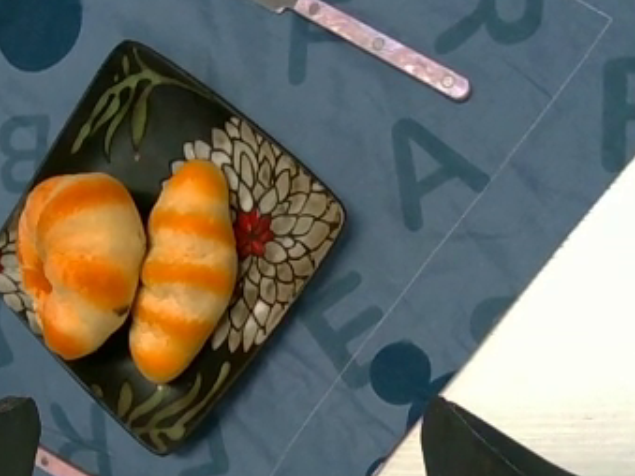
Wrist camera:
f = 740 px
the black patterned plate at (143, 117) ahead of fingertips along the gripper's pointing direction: 31 centimetres
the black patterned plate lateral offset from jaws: 7 centimetres left
